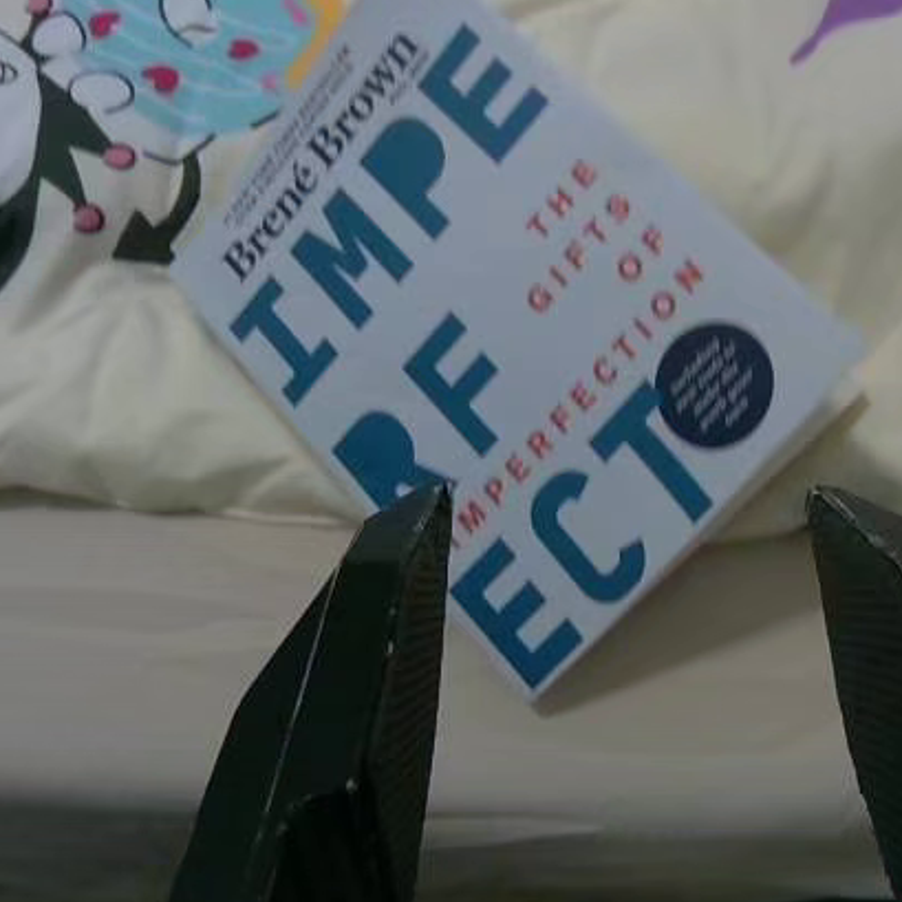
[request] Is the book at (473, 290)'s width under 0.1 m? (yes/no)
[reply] no
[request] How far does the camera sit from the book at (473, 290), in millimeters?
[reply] 270
